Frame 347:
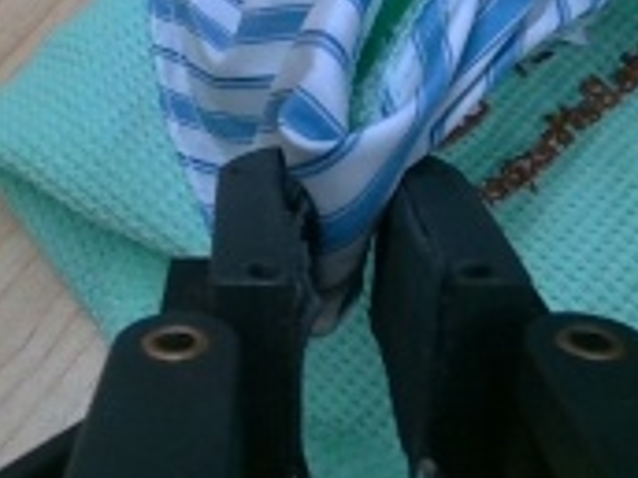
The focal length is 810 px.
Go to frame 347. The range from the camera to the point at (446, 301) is eight centimetres.
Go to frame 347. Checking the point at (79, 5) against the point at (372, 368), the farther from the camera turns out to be the point at (79, 5).
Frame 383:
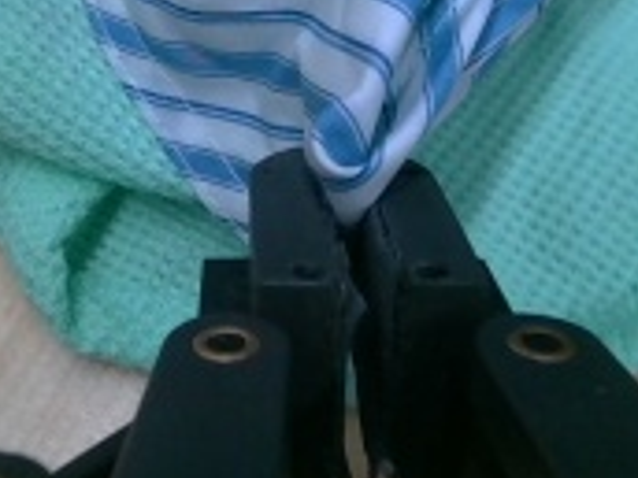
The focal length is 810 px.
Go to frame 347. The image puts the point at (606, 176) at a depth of sixteen centimetres.
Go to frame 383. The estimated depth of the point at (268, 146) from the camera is eleven centimetres.
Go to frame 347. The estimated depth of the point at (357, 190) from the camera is nine centimetres.
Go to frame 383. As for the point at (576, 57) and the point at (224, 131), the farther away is the point at (576, 57).
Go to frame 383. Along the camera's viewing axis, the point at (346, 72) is nine centimetres out.
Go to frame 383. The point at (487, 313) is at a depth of eight centimetres.
